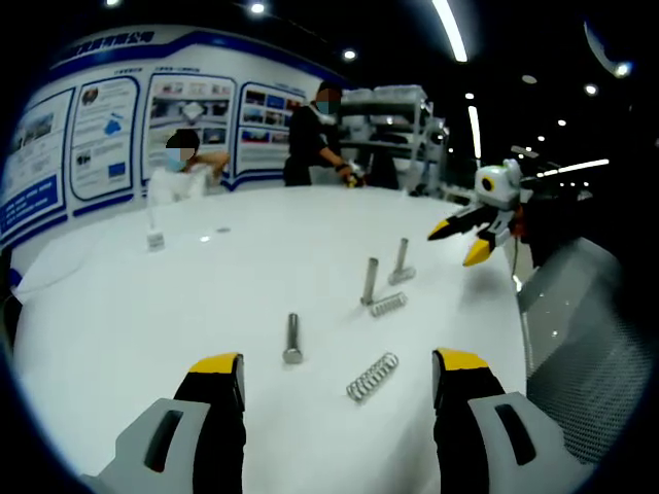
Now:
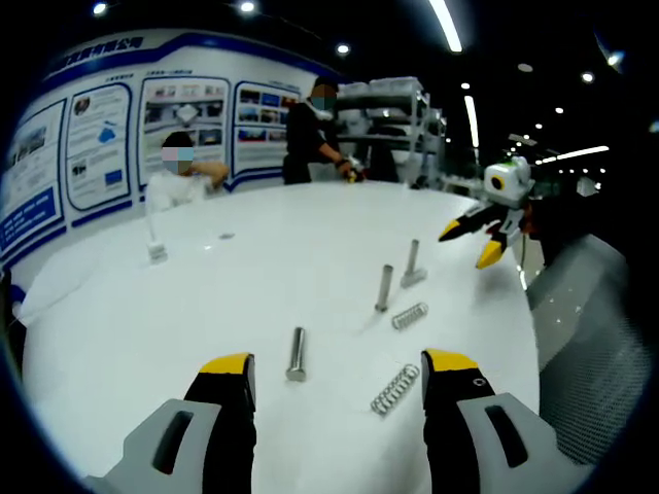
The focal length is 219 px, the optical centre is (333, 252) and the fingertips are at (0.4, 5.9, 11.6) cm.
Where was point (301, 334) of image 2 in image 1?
[294, 320]
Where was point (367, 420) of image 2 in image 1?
[346, 406]
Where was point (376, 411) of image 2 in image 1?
[352, 396]
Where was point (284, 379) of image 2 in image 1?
[281, 361]
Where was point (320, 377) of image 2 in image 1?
[313, 360]
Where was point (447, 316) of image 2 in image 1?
[434, 313]
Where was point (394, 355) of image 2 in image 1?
[381, 347]
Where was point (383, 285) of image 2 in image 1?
[369, 279]
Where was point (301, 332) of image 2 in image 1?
[294, 318]
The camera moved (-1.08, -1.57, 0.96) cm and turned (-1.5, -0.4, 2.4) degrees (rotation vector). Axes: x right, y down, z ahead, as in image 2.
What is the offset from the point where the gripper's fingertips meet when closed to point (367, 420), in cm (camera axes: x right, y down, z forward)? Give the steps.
Same point in image 1: (346, 406)
Lens distortion: too large to triangulate
Depth ~ 12.7 cm
Right of the camera ~ 2.5 cm
Down from the camera ~ 12.6 cm
From the fingertips = (right, down, depth) - fingertips = (2.5, 12.6, 12.7) - (0.4, 5.9, 11.6) = (2.1, 6.7, 1.1) cm
Would closing now pinch that exact spot? no
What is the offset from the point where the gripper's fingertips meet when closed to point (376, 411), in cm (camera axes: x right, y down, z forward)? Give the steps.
Same point in image 1: (352, 396)
Lens distortion: too large to triangulate
Depth ~ 13.5 cm
Right of the camera ~ 3.3 cm
Down from the camera ~ 12.4 cm
From the fingertips = (right, down, depth) - fingertips = (3.3, 12.4, 13.5) - (0.4, 5.9, 11.6) = (2.9, 6.5, 1.9) cm
Would closing now pinch that exact spot? no
